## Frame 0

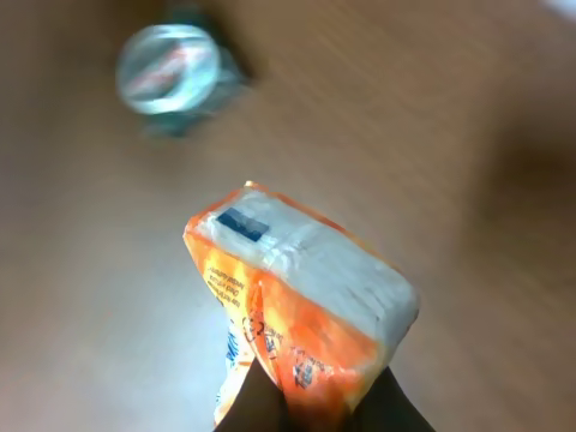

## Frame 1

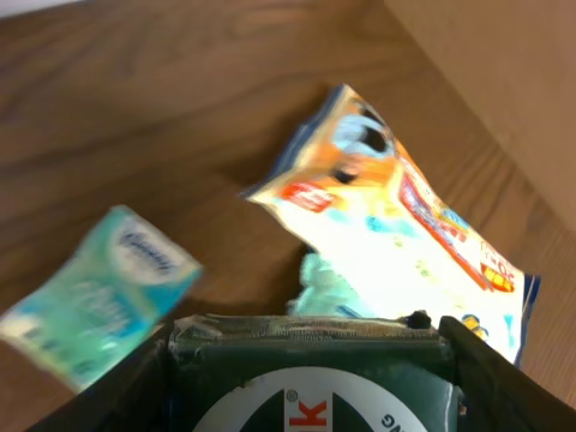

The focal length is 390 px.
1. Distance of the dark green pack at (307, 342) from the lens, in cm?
The depth of the dark green pack at (307, 342) is 7.9 centimeters.
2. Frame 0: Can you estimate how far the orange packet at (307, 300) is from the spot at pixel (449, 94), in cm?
The distance of the spot at pixel (449, 94) from the orange packet at (307, 300) is about 18.8 centimeters.
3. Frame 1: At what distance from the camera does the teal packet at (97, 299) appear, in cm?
The estimated depth of the teal packet at (97, 299) from the camera is 18.0 centimeters.
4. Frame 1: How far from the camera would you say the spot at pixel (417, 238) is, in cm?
In camera coordinates, the spot at pixel (417, 238) has a depth of 23.0 centimeters.
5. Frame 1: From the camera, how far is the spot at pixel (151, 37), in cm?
The spot at pixel (151, 37) has a depth from the camera of 27.9 centimeters.
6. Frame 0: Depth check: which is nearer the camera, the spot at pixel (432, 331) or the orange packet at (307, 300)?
Comparing the spot at pixel (432, 331) and the orange packet at (307, 300), the smaller distance from the camera belongs to the orange packet at (307, 300).
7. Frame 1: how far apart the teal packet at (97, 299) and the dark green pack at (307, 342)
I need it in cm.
The dark green pack at (307, 342) lies at a distance from the teal packet at (97, 299) of about 13.6 centimeters.
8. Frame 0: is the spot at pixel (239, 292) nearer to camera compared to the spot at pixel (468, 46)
yes
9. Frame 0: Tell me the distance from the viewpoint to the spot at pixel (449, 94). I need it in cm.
The z-distance from the camera to the spot at pixel (449, 94) is 21.5 centimeters.
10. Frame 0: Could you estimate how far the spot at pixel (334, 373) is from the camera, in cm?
The spot at pixel (334, 373) is at a depth of 6.5 centimeters.
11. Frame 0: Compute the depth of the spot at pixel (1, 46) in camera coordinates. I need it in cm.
From the look of it, the spot at pixel (1, 46) is 32.4 centimeters from the camera.
